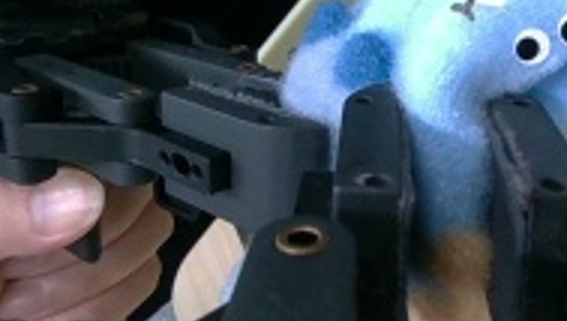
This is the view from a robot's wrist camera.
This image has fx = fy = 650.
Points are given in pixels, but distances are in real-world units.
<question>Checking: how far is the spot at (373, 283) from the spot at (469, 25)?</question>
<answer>~0.037 m.</answer>
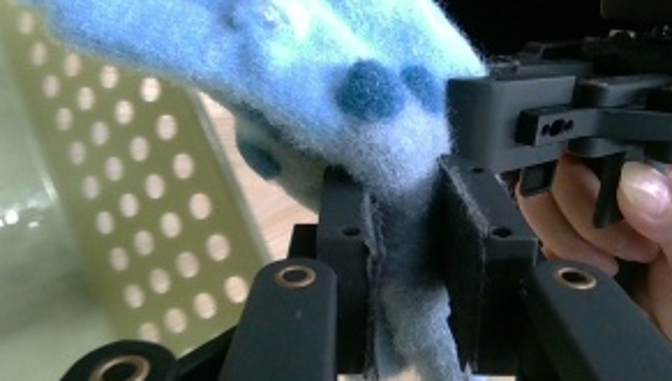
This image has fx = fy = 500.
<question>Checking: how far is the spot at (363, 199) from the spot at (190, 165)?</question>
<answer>~0.094 m.</answer>
